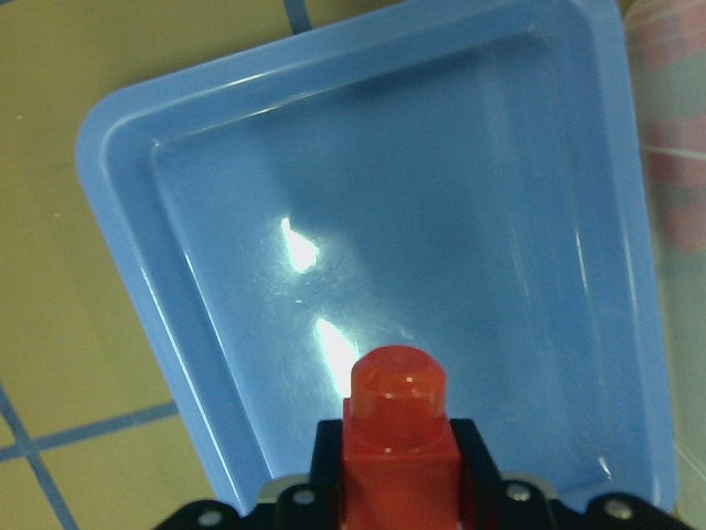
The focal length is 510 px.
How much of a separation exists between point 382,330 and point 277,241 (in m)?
0.080

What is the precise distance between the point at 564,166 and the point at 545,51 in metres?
0.060

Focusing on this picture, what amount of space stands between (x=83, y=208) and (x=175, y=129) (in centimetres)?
6.8

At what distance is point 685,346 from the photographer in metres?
0.310

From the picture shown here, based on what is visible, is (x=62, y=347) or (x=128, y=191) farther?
(x=62, y=347)

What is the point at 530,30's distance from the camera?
259 millimetres

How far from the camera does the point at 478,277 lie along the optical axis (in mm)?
294

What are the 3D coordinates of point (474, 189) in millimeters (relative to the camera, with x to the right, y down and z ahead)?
(65, -43, 281)

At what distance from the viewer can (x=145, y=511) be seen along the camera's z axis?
327 mm

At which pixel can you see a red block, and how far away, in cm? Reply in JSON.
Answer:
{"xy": [397, 436], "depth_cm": 13.1}

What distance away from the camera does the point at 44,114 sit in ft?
0.863

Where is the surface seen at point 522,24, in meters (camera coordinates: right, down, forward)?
(0.083, -0.121, 0.255)

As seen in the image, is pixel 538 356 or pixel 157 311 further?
pixel 538 356

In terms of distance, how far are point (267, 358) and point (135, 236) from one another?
10.2 cm

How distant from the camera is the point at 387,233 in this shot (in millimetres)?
286

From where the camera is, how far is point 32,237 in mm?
278

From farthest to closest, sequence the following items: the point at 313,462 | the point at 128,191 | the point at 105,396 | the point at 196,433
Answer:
the point at 105,396
the point at 196,433
the point at 128,191
the point at 313,462

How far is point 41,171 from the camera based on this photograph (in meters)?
0.270
